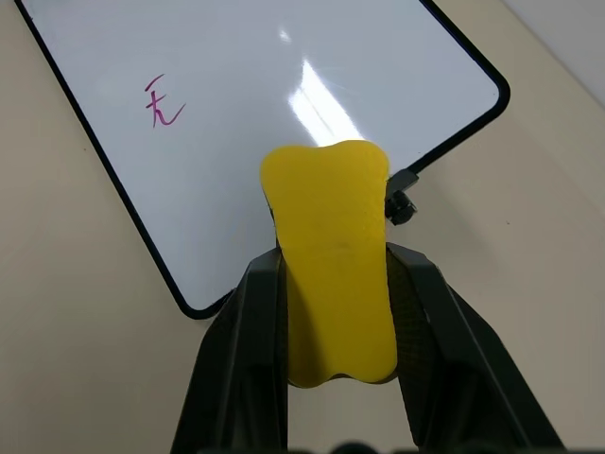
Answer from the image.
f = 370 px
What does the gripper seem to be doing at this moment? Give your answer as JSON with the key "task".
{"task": "holding a yellow object between its fingers above a whiteboard"}
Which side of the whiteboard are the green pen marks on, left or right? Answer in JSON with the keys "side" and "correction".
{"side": "left", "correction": "The pen marks are pinkish-purple, not green."}
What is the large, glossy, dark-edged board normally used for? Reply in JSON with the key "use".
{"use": "writing or drawing on with markers that can be wiped off"}
The yellow block seen at [332, 265] — depth? Roughly is fine. Tell me briefly.
Approximately 91 millimetres.
